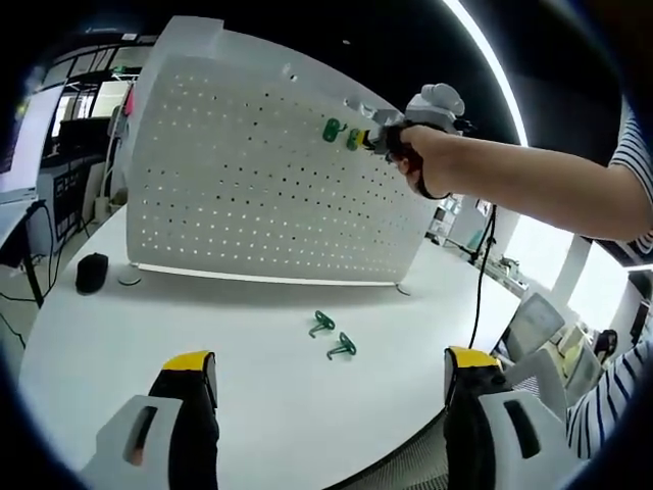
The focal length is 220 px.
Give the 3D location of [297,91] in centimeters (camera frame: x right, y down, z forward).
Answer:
(-5.1, -25.9, 27.8)

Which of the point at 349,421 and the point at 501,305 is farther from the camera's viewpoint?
the point at 501,305

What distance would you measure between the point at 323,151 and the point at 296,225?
144 mm

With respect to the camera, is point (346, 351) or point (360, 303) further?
point (360, 303)

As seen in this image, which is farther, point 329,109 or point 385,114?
point 385,114

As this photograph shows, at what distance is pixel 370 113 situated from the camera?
2.388m

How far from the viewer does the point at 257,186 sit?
331 millimetres

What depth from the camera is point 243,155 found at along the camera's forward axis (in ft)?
0.972

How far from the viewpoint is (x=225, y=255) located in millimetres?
360

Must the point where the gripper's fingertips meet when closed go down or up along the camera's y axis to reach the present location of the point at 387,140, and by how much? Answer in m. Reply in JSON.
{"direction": "up", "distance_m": 0.205}

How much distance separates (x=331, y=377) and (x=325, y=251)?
0.262 m

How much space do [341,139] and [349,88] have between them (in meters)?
2.964

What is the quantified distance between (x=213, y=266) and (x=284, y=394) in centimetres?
25.6

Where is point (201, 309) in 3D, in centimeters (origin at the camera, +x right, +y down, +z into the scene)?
(-19.5, 9.0, 28.2)

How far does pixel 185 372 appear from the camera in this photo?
69 mm

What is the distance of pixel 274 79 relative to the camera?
25.2 centimetres

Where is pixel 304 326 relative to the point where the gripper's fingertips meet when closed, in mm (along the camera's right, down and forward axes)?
(-37, 74, 218)

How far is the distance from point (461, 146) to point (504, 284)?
133.62 inches

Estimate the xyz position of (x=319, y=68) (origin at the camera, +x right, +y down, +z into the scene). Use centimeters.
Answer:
(-11.8, -244.0, 213.2)

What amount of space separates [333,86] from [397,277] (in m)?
2.887

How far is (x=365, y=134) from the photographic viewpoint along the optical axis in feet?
1.002

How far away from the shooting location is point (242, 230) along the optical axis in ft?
1.159

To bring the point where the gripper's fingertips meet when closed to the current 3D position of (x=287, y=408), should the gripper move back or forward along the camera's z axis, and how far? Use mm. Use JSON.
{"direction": "forward", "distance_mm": 70}

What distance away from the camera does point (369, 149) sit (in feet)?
1.051

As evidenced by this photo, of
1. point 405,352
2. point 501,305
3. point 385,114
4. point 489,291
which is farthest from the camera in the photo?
point 385,114

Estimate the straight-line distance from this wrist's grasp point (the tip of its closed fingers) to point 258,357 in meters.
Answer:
0.179

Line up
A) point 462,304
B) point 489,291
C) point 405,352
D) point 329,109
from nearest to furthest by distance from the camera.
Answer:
point 329,109
point 405,352
point 462,304
point 489,291
